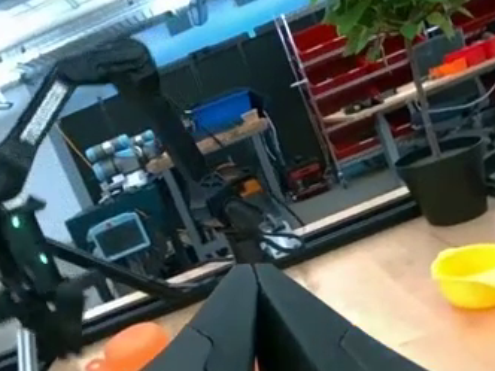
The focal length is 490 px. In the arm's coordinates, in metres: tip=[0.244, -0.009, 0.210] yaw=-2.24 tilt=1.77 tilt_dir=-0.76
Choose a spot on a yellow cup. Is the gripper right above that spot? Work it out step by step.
Yellow cup: pixel (480, 274)
Spot straight below the gripper: below the image
Error right in the image ≈ 0.181 m
Error up in the image ≈ 0.306 m
Image right, in the arm's axes = (cos(yaw), sin(yaw)) = (cos(-2.24), sin(-2.24)) = (-0.620, -0.784)
Image up, in the arm's axes = (-sin(yaw), cos(yaw)) = (0.784, -0.620)
Move = error right * image right + error up * image up = 0.181 * (-0.620, -0.784) + 0.306 * (0.784, -0.620) = (0.128, -0.332) m
Goal = tip + move = (0.244, -0.009) + (0.128, -0.332) = (0.372, -0.341) m
Length of the move = sqrt(0.128^2 + (-0.332)^2) = 0.356 m
Lined up (within 0.02 m)? 0.356 >= 0.02, so no
